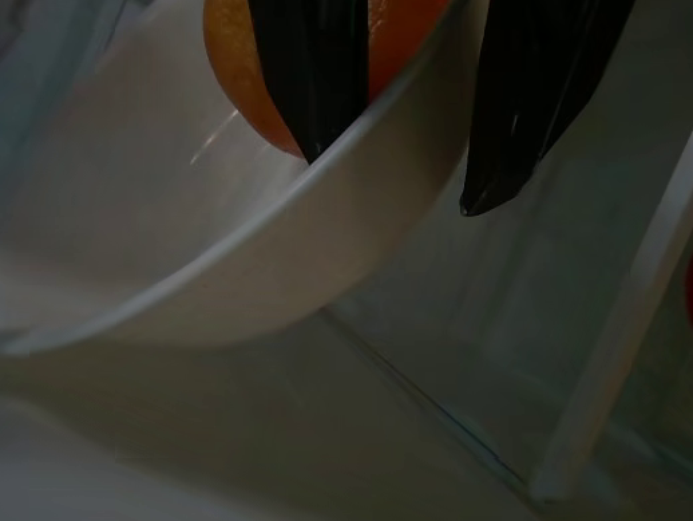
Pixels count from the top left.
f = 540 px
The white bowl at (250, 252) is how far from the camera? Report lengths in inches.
3.0 in

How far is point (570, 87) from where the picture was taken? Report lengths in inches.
2.8 in

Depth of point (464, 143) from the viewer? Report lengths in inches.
3.5 in

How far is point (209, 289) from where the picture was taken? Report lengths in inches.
3.2 in

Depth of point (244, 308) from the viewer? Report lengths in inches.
3.4 in

